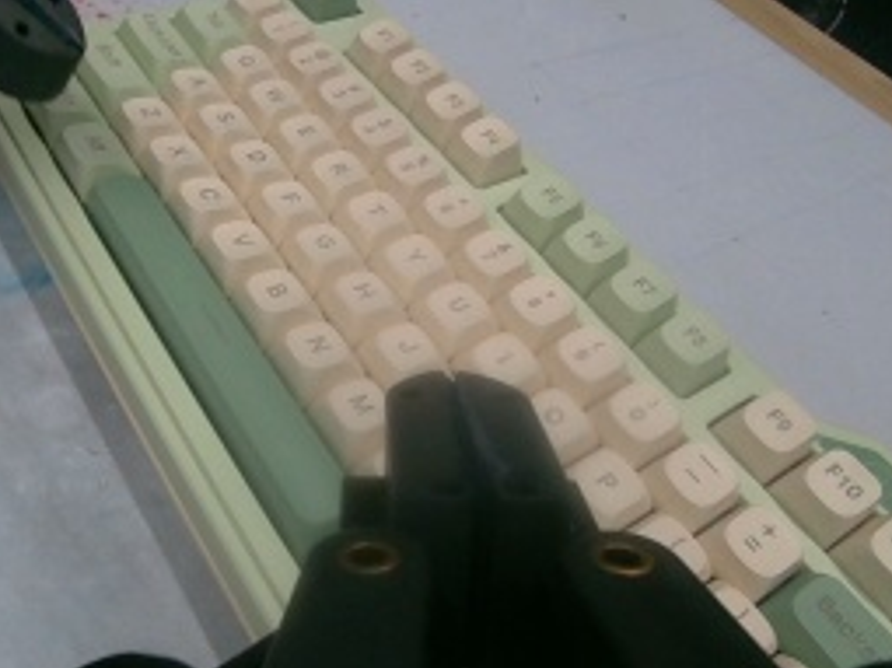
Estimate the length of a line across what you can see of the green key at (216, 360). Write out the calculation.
Real span: about 1.6 cm
Edge pixels: (189, 377), (249, 341)
Span in pixels = sqrt((249 - 189)^2 + (377 - 341)^2) = 70 px
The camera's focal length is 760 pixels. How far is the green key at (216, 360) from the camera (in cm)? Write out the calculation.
Distance from the camera = focal length * real span / span in pixels = 760 * 1.6 / 70 = 17.4 cm
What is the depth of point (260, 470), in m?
0.160
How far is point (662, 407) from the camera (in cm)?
17.7
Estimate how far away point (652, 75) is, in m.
0.347
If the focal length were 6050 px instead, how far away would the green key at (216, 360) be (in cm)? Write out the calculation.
Distance from the camera = focal length * real span / span in pixels = 6050 * 1.6 / 70 = 138.3 cm
